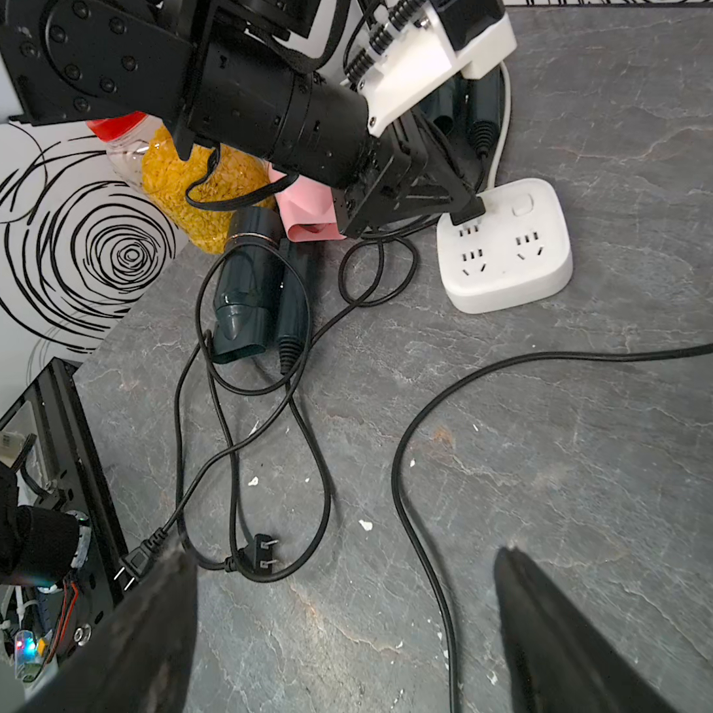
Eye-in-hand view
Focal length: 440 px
1. Please say whether the loose plug @ (264, 554) lies to the right of the robot's hand. (yes/no)
no
2. From the wrist camera, does the pink dryer @ (305, 203) show up left or right of the gripper?
left
3. The loose plug @ (264, 554) — how far ahead of the fingertips along the approach axis? Give it in m.
0.171
4. The pink dryer @ (305, 203): how far in front of the fingers, along the direction the hand points? Give it in m.
0.399
